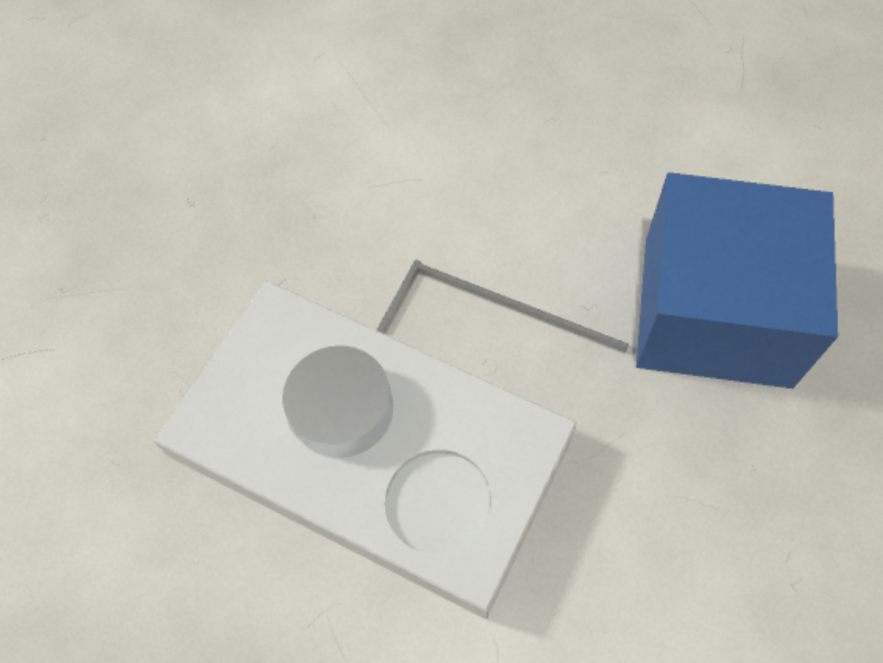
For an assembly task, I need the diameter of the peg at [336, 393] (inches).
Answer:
about 1 inch
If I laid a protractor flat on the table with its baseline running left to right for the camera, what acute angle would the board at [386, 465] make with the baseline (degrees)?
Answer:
about 28°
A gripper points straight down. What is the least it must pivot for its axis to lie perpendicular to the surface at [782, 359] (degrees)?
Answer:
about 90°
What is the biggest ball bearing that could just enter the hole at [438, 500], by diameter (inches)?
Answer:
about 1 inch
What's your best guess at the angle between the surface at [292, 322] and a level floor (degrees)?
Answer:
about 0°
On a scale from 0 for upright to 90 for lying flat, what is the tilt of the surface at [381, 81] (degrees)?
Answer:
about 90°
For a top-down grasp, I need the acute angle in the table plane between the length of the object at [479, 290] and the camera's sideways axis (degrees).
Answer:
about 25°
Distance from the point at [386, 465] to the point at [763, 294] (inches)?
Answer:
about 4 inches
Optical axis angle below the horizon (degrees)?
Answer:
about 64°
